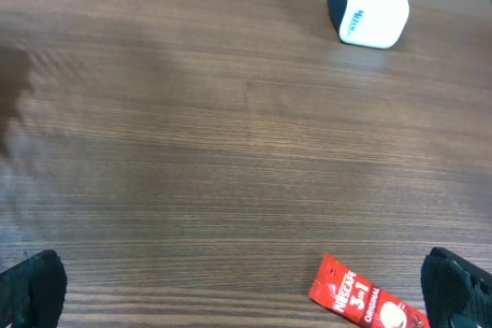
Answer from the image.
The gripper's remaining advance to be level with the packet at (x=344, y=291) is 9 cm.
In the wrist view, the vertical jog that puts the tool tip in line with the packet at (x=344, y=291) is 11 cm down.
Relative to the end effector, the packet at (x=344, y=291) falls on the right.
